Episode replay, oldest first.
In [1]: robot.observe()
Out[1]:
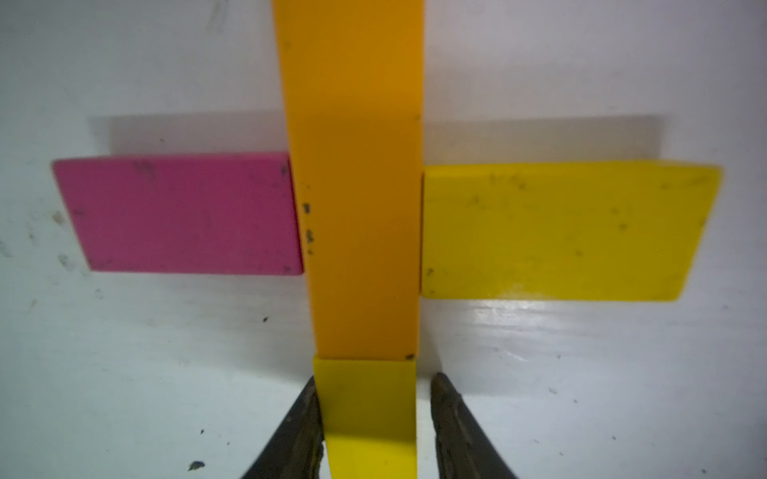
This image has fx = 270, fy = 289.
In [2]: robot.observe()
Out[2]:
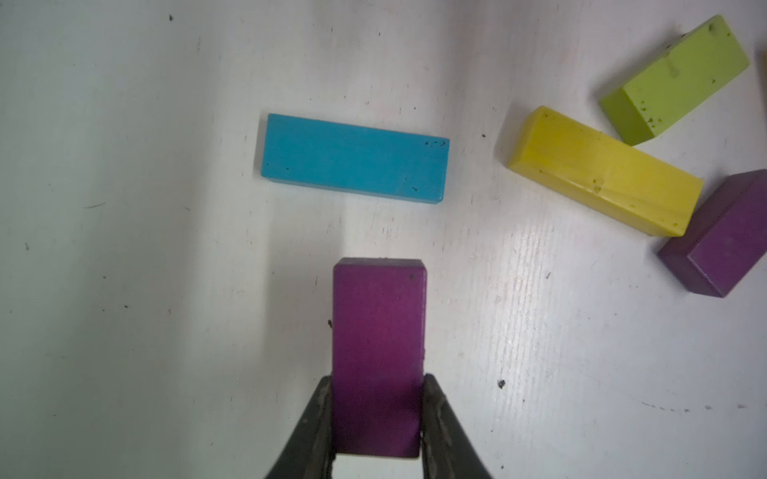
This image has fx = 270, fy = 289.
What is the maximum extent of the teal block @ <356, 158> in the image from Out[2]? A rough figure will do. 90 millimetres
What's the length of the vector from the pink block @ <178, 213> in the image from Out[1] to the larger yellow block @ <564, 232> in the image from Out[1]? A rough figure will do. 92 millimetres
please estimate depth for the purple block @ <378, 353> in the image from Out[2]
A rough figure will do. 83 millimetres
